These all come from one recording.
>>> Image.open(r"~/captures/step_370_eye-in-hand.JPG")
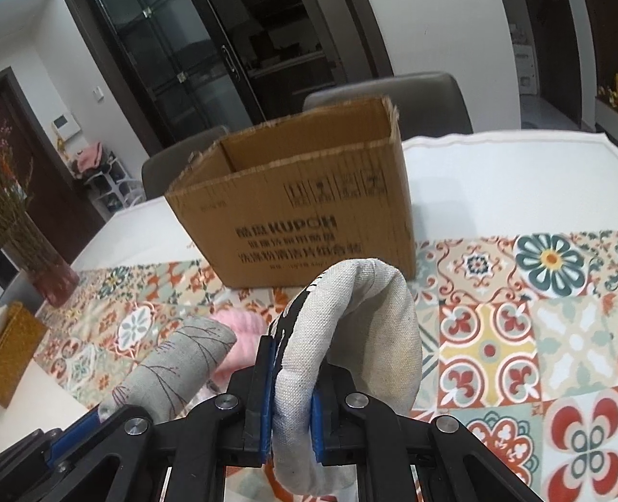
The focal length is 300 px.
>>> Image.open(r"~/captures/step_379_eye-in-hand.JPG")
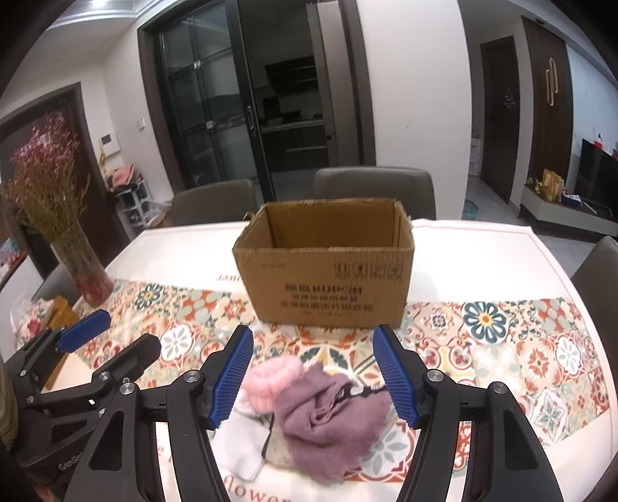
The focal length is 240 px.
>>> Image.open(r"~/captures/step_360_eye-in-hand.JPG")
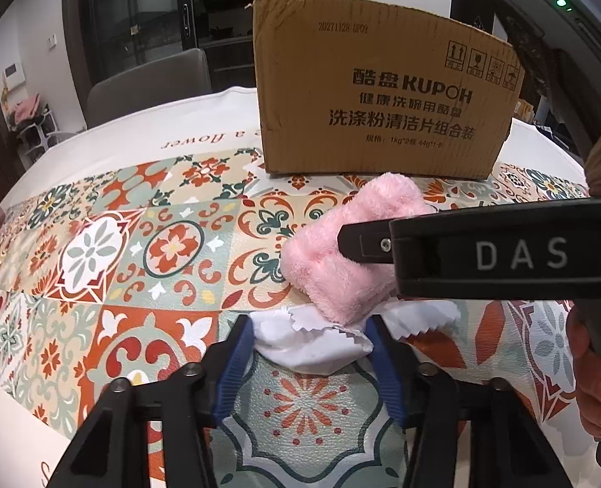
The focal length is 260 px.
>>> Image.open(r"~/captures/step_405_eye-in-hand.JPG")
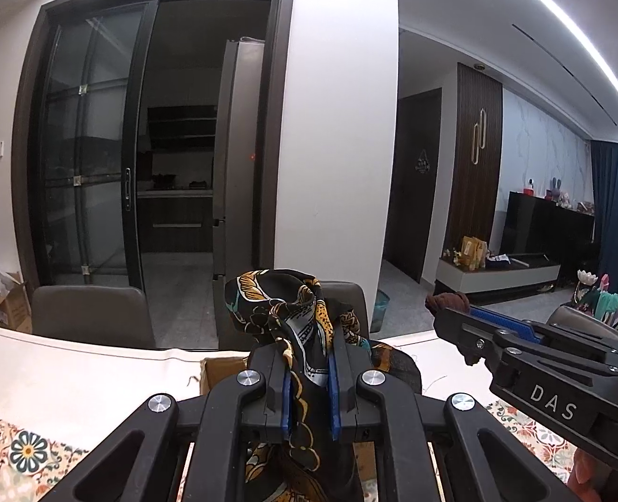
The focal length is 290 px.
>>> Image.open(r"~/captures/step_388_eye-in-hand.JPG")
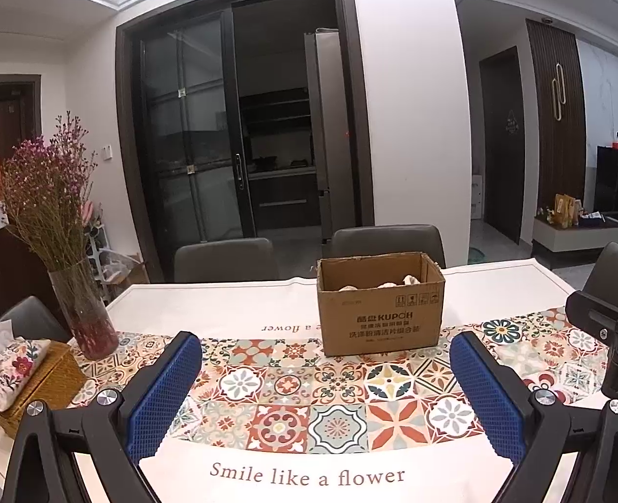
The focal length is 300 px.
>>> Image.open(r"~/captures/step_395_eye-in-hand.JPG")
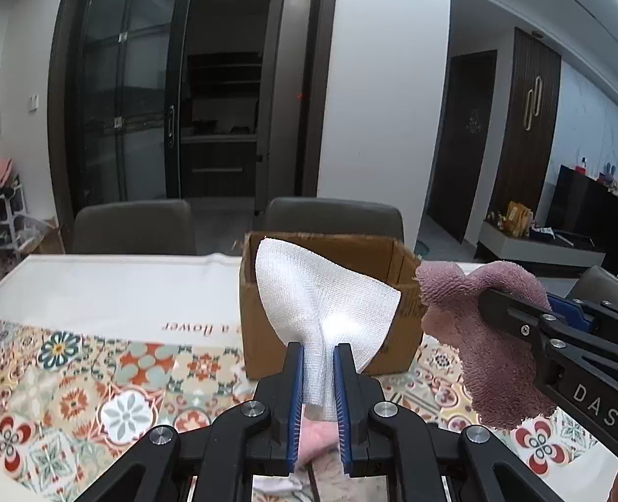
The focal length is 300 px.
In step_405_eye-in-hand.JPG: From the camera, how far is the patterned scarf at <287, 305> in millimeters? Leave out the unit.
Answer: 114
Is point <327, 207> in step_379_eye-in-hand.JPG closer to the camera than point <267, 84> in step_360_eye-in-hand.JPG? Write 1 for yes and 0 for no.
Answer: 0
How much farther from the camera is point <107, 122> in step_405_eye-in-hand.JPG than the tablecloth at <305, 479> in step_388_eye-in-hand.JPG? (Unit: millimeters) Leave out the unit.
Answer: 794
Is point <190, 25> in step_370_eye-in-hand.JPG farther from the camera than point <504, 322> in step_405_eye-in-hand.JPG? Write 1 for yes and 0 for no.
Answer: 1
